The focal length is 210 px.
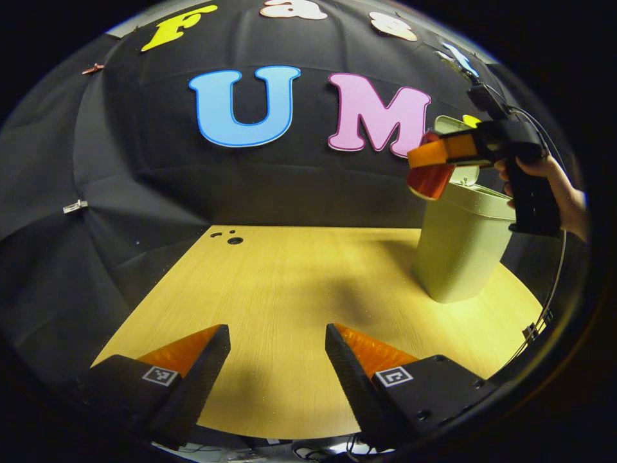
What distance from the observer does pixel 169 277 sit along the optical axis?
1.438 ft

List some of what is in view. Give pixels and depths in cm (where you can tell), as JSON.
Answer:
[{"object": "table", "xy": [280, 289], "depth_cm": 45.1}, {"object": "bin", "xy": [463, 244]}, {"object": "can", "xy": [430, 177]}]

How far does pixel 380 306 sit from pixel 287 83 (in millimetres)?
713

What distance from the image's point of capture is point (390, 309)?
39.4 cm

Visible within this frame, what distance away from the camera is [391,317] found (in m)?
0.371

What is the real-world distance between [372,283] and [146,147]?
867 mm

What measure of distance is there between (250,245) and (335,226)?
330 millimetres

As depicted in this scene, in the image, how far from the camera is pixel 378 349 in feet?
0.350

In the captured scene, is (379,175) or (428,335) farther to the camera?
(379,175)

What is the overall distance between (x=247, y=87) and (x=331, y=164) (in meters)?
0.389

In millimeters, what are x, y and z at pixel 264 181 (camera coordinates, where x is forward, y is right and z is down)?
(651, -142, -189)

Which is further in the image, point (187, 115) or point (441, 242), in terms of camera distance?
point (187, 115)

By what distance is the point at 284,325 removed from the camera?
1.141ft

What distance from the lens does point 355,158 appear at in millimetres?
622

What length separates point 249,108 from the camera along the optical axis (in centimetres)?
49.4

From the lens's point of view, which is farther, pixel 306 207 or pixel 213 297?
pixel 306 207

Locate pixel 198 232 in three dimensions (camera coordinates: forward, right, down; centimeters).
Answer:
(73.5, -43.7, 0.2)

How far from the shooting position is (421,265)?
0.486 metres
